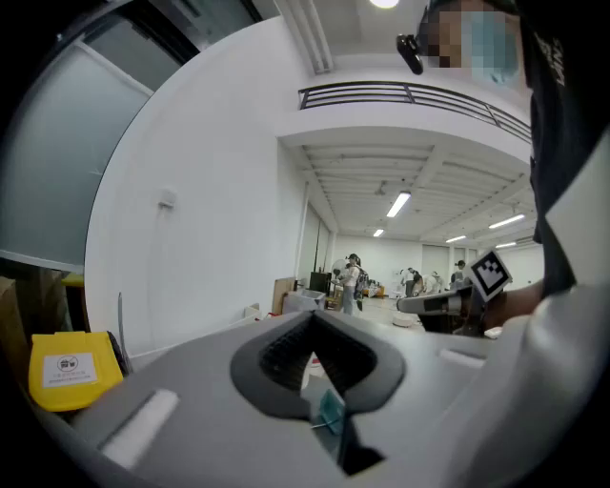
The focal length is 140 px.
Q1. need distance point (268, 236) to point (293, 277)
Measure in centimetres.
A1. 91

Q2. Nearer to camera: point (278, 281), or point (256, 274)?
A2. point (256, 274)

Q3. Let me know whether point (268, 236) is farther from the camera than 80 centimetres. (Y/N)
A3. Y.

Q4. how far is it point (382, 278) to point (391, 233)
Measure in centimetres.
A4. 198

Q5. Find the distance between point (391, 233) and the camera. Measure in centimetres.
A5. 575

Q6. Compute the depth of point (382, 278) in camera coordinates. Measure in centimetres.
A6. 543

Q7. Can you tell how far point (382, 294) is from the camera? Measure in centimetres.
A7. 530

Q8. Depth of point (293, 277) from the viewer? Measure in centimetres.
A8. 220

